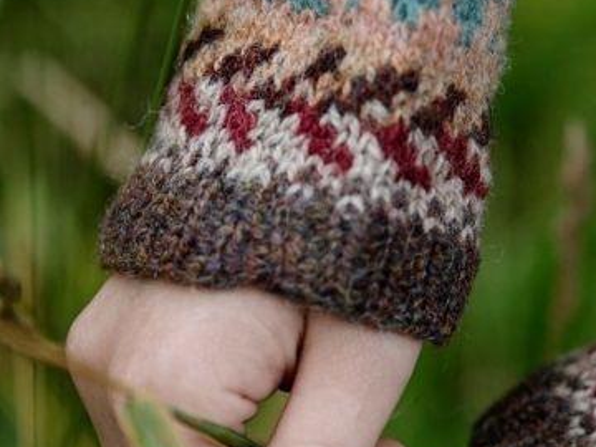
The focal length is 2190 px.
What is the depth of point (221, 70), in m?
0.51
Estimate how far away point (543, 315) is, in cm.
66.4
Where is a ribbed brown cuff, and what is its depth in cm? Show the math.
Location: (288, 252)
Edge pixels: (106, 212), (467, 288)
Apparent span = sqrt((467 - 106)**2 + (288 - 212)**2) = 369 px
Actual span ~ 8.2 cm
Distance = focal length * actual span / apparent span = 2190 * 8.2 / 369 = 48.7 cm
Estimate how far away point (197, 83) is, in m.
0.51
